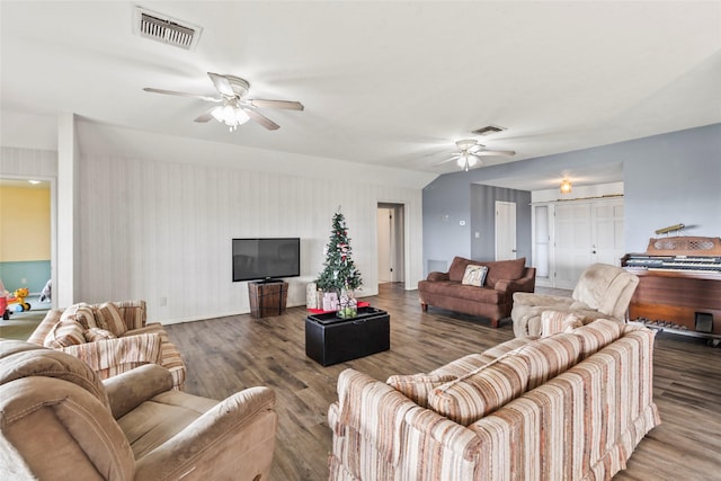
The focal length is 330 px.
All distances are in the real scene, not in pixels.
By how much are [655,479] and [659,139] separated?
4643mm

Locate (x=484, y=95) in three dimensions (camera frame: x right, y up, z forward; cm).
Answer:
(120, 140, 319)

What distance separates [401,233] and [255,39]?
696cm

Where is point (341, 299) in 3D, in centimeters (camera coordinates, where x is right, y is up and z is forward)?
(-21, -66, 375)

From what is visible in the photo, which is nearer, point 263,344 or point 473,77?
point 473,77

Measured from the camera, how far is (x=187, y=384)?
2.89m

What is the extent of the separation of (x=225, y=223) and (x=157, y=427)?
435 cm

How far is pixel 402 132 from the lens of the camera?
4398 millimetres

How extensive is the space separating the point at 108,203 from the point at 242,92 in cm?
313

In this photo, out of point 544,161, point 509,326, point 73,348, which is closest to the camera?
point 73,348

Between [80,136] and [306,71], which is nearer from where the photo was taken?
[306,71]

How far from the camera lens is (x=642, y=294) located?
13.7 ft

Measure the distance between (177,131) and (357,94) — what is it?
8.43ft

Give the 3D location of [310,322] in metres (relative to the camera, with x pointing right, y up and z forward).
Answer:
(-0.52, -0.86, 3.47)

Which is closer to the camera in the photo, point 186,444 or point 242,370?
point 186,444

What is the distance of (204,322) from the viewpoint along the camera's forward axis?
5020 mm

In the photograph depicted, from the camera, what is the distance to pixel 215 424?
1251 mm

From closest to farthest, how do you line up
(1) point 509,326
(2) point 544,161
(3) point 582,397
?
(3) point 582,397 → (1) point 509,326 → (2) point 544,161

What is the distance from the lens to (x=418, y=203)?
8.03m

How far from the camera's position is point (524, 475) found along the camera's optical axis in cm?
119

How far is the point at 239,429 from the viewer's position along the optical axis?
4.25 feet

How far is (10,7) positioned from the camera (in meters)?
1.90

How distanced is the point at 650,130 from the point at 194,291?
684 centimetres
